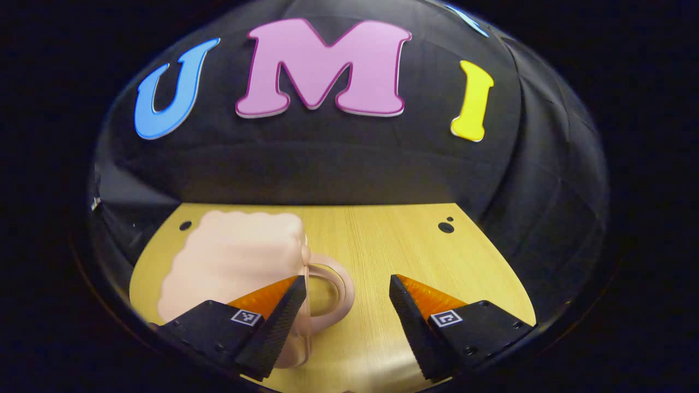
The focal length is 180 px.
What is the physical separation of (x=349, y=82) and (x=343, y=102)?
5.5cm

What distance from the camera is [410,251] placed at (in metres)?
0.407

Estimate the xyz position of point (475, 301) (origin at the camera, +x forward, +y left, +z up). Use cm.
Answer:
(25.1, -26.9, -25.1)

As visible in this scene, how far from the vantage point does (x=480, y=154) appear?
454 millimetres

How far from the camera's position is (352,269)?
0.352 metres

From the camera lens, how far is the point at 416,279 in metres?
0.329

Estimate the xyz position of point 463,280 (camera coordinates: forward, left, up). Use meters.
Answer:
(0.312, -0.257, -0.211)

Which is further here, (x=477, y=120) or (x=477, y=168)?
(x=477, y=168)

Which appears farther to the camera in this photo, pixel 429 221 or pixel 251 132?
pixel 429 221

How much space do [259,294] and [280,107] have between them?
35.7cm

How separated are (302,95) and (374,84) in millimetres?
150

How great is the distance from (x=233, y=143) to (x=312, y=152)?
198 millimetres

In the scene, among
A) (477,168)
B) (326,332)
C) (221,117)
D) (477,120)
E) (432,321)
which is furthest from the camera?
(477,168)

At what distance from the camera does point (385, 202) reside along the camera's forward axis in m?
0.561

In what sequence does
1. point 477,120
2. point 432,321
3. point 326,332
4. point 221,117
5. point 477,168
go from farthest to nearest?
1. point 477,168
2. point 477,120
3. point 221,117
4. point 326,332
5. point 432,321

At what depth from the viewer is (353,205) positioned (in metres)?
0.561

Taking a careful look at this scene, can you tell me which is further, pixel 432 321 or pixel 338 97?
pixel 338 97

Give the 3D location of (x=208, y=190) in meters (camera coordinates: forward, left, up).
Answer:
(0.430, 0.468, 0.036)

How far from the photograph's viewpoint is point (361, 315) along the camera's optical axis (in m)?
0.252

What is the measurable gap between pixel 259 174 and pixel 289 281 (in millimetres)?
380

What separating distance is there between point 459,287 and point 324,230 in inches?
14.99

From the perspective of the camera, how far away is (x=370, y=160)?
0.433 metres

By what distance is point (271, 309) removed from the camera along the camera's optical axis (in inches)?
3.07
